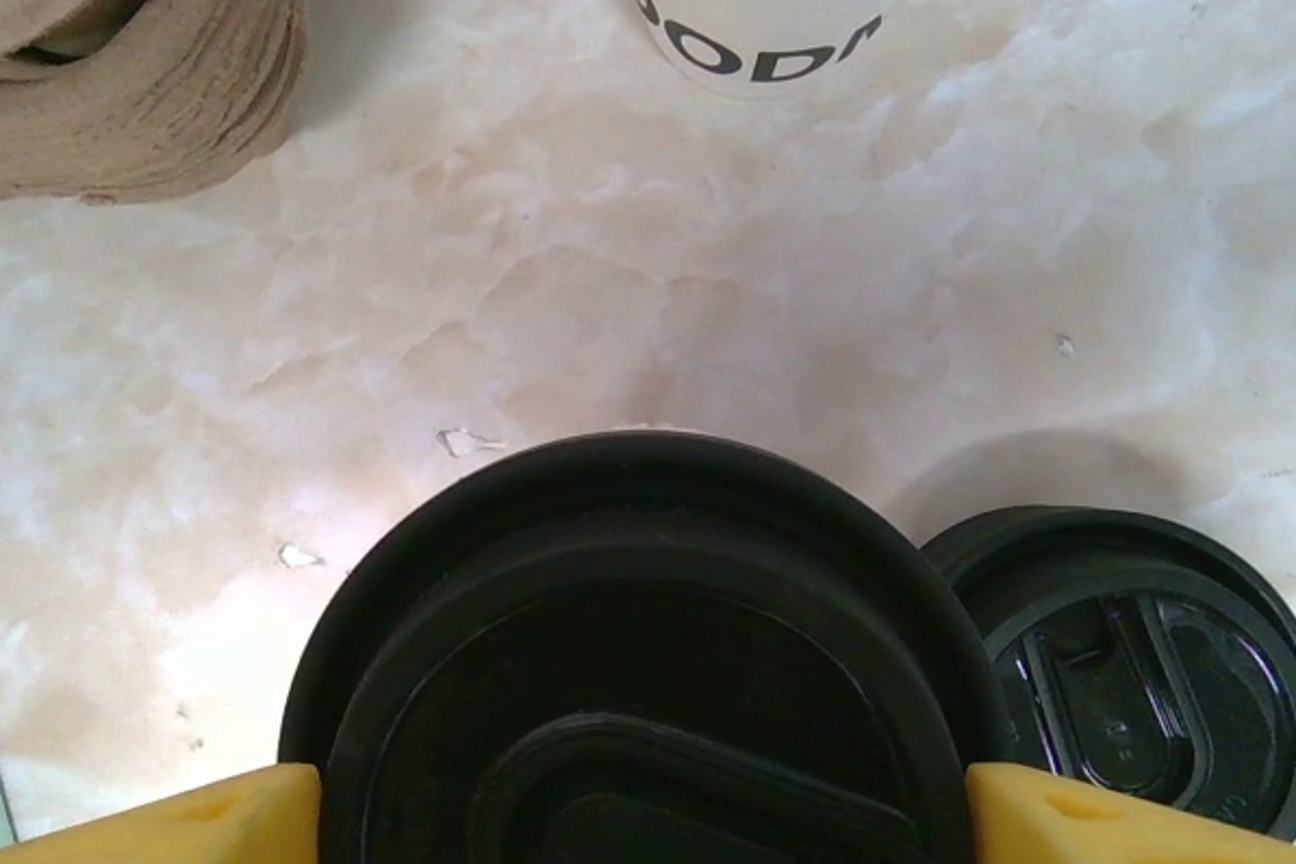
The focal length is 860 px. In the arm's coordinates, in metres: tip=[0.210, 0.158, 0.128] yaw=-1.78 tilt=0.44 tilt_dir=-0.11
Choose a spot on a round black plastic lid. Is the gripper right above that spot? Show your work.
Round black plastic lid: at (1155, 671)
Spot straight below the gripper: (644, 809)
Gap right in the image ≈ 0.097 m
Gap up in the image ≈ -0.002 m
Image right, in the arm's axes = (cos(yaw), sin(yaw)) = (cos(-1.78), sin(-1.78)) = (-0.208, -0.978)
Image up, in the arm's axes = (-sin(yaw), cos(yaw)) = (0.978, -0.208)
Move = gap right × image right + gap up × image up = 0.097 × (-0.208, -0.978) + (-0.002) × (0.978, -0.208) = (-0.022, -0.094) m
New position = tip + move = (0.210, 0.158) + (-0.022, -0.094) = (0.188, 0.064) m
Distance to move = √((-0.022)² + (-0.094)²) = 0.097 m
Lined up (within 0.02 m)? 0.097 ≥ 0.02, so no
